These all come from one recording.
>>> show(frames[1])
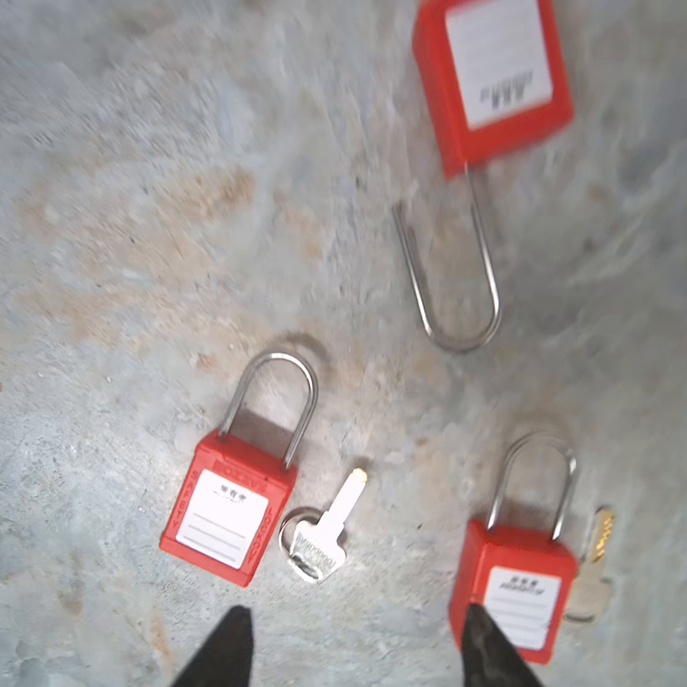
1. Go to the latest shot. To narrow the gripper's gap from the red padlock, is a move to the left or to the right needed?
left
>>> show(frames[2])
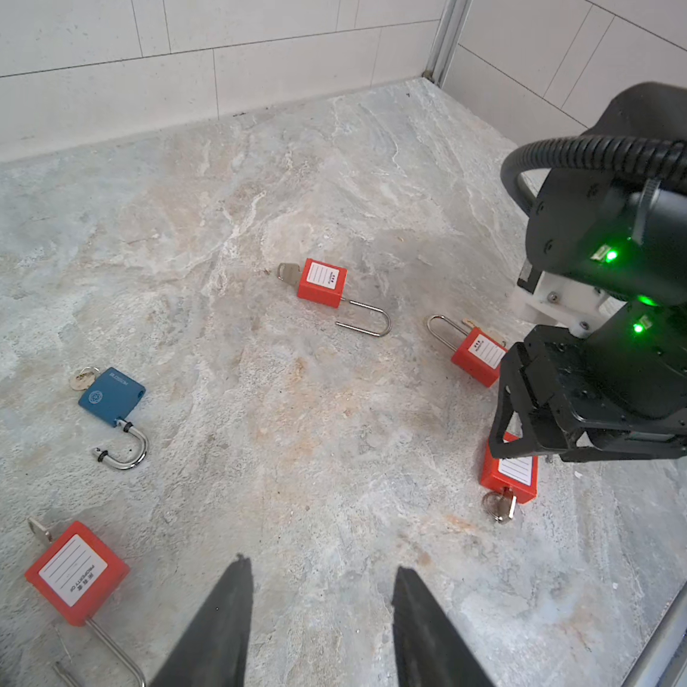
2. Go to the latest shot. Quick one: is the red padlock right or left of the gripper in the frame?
right
